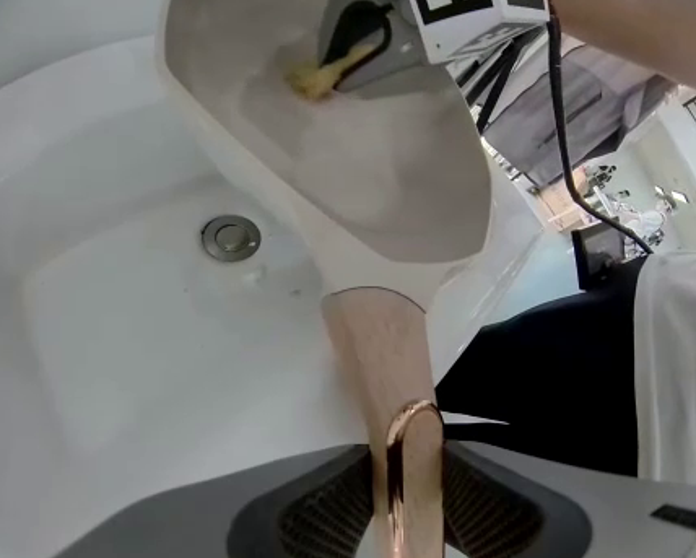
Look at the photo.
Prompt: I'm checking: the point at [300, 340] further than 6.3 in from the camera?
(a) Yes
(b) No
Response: (a)

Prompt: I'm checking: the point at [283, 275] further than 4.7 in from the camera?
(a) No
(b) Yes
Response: (b)

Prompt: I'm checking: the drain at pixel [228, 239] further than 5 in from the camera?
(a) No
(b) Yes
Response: (b)

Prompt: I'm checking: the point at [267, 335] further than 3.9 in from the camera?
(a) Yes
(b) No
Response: (a)

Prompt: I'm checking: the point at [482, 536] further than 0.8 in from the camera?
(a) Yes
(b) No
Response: (a)

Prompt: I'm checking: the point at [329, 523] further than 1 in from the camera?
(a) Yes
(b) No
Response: (a)

